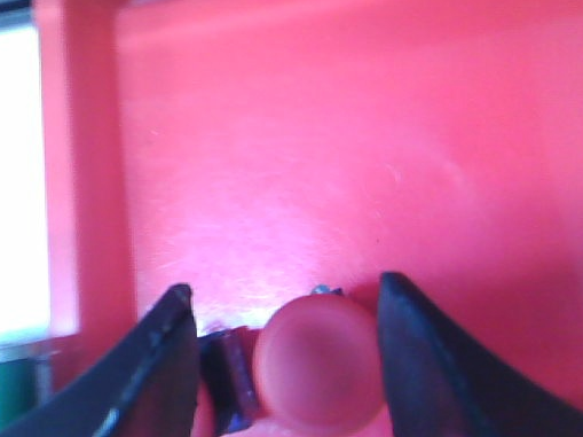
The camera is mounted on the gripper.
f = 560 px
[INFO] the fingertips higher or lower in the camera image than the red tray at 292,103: lower
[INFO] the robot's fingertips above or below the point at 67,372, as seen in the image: above
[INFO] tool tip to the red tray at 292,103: 15 cm
